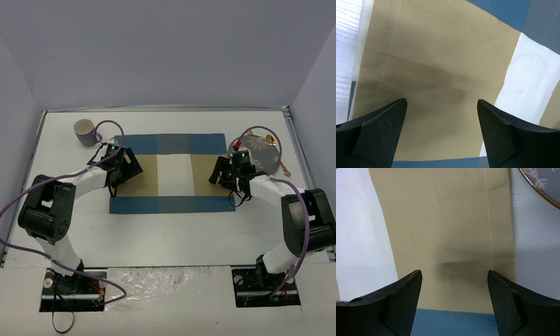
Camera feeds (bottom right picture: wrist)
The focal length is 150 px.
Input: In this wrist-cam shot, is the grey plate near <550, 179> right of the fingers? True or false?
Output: true
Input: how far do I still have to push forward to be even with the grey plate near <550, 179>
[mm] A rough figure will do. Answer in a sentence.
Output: Projected onto the approach axis, the distance from the fingertips to the grey plate near <550, 179> comes to 28 mm.
